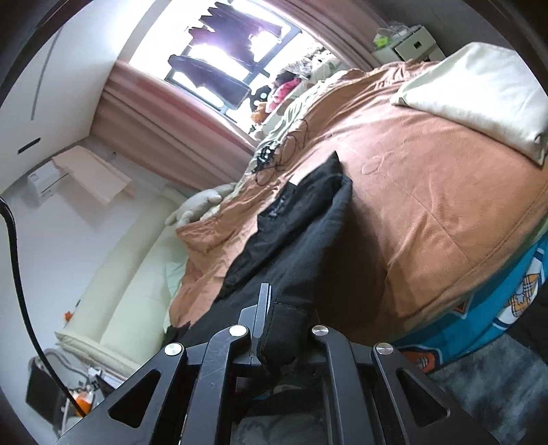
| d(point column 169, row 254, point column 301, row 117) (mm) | 1335 |
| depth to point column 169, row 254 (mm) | 1495 |
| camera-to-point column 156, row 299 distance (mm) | 1196 |
